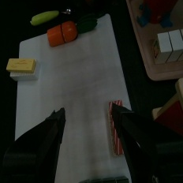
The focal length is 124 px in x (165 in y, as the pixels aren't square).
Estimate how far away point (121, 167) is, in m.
0.233
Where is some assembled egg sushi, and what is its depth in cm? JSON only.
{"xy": [21, 67], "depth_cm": 29.3}
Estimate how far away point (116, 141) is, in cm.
22.1
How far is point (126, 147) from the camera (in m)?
0.113
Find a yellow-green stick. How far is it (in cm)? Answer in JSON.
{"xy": [44, 16], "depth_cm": 35.4}
